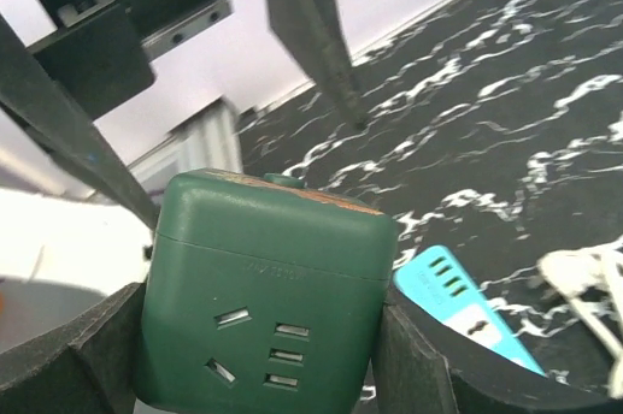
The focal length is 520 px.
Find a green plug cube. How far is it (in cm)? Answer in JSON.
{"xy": [262, 312], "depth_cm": 12.0}
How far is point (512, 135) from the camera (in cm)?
47.6
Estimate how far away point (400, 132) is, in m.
0.543
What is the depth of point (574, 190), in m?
0.423
